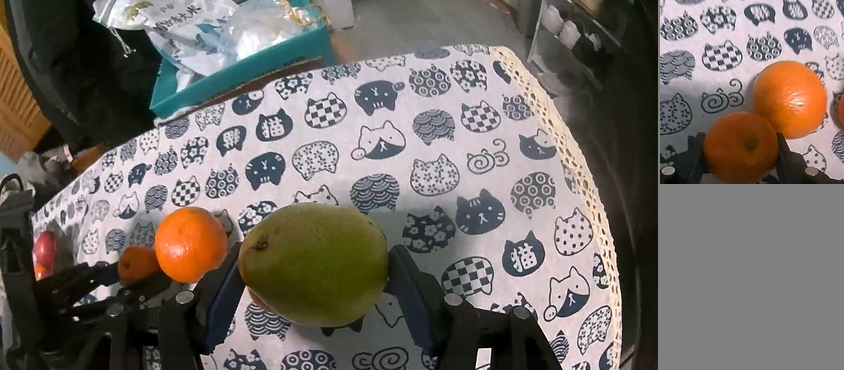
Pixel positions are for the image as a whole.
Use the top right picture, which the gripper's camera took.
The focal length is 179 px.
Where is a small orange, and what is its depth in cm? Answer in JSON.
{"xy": [742, 148], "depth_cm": 8.8}
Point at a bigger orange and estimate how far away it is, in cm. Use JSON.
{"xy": [790, 98], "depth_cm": 11.6}
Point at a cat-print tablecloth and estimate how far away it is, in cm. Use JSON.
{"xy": [682, 57], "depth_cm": 17.1}
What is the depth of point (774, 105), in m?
0.118
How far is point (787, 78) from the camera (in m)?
0.119
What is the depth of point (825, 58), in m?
0.206
